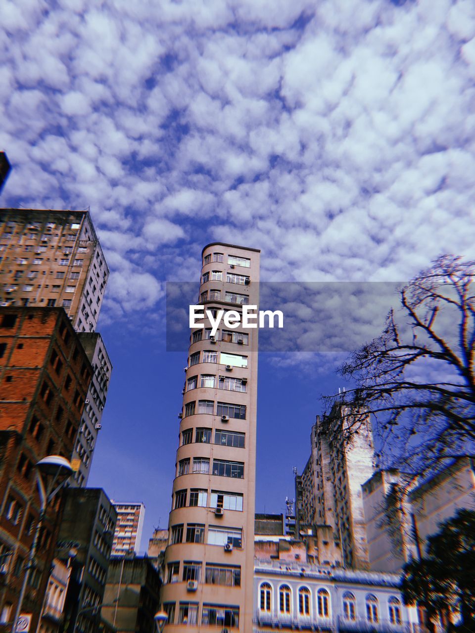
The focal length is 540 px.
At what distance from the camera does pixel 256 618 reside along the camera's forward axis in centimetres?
4350

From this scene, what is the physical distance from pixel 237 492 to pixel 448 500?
23093 mm

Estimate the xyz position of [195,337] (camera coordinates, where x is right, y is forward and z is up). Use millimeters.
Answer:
(-4444, 56875, -2182)

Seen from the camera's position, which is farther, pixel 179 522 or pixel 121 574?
pixel 121 574

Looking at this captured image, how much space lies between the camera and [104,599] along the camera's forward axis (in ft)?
200

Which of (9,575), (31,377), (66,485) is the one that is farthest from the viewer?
(66,485)

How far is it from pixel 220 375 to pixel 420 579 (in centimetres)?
3601

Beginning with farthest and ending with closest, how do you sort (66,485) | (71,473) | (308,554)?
(308,554), (66,485), (71,473)

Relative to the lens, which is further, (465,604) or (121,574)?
(121,574)

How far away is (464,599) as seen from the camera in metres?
15.0

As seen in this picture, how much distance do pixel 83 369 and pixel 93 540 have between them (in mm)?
15222

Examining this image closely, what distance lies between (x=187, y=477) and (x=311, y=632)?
16023 mm

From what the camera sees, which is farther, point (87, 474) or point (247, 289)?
point (87, 474)

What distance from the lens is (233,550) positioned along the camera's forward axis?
1775 inches

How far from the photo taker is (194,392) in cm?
5253

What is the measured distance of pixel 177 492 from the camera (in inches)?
1885

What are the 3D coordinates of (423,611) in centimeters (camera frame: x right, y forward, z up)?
(1496, 4297, -2370)

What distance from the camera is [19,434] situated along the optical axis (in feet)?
115

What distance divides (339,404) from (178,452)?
41623 mm

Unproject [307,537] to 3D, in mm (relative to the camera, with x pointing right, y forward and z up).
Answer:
(9052, 69188, -28564)

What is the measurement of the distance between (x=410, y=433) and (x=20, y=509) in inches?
1265

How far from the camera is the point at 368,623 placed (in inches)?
1770

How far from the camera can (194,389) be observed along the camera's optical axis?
52.8m
